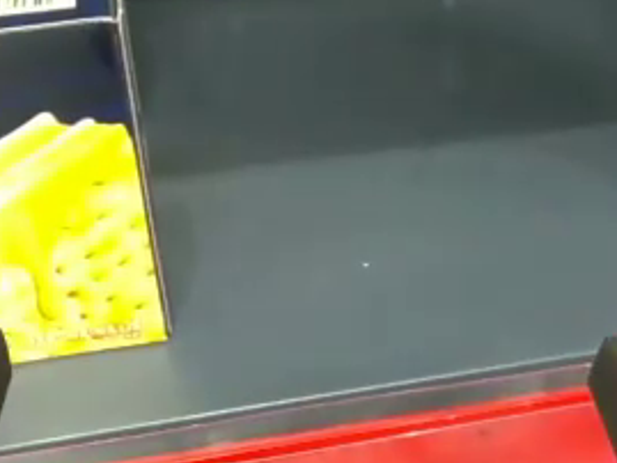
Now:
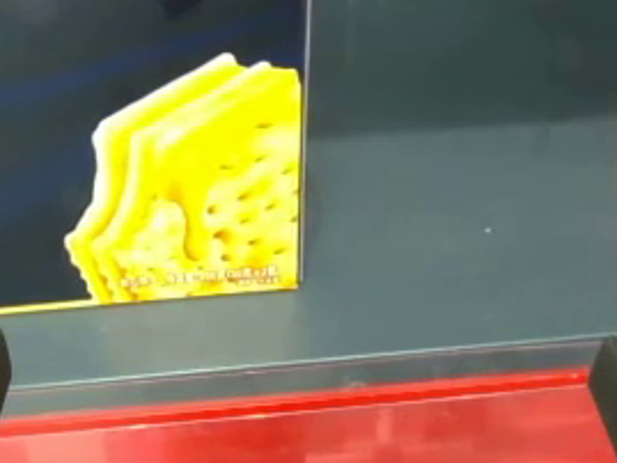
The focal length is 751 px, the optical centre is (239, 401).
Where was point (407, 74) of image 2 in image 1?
[286, 102]
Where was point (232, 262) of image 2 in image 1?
[93, 319]
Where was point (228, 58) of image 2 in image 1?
[47, 117]
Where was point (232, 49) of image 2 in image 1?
[50, 108]
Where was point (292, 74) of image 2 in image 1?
[120, 129]
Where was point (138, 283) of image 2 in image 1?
out of view
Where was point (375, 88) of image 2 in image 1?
[253, 118]
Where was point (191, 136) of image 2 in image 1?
[22, 198]
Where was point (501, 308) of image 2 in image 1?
[377, 348]
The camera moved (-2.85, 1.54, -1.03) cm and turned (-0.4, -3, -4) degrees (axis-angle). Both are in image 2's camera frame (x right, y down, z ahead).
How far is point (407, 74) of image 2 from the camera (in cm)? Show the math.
Match in image 1: (286, 102)
Lens distortion: small
Corrected for the turn = (286, 102) rotated by (0.4, 3, 4) degrees = (347, 100)
Disparity in x = 347 - 407 = -60 px
Pixels from centre = 347 - 239 = 108 px
Depth = (focal length · move right - pixels from centre · move ahead) / disparity = (751 · (-2.85) - 108 · (-1.03)) / (-60) = (-2140.35 - (-111.24)) / (-60) = -2029.11 / (-60) = 33.8 cm
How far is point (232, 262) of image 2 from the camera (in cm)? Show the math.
Match in image 1: (93, 319)
Lens distortion: small
Corrected for the turn = (93, 319) rotated by (0.4, 3, 4) degrees = (139, 306)
Disparity in x = 139 - 232 = -93 px
Pixels from centre = 139 - 239 = -100 px
Depth = (focal length · move right - pixels from centre · move ahead) / disparity = (751 · (-2.85) - (-100) · (-1.03)) / (-93) = (-2140.35 - 103) / (-93) = -2243.35 / (-93) = 24.1 cm
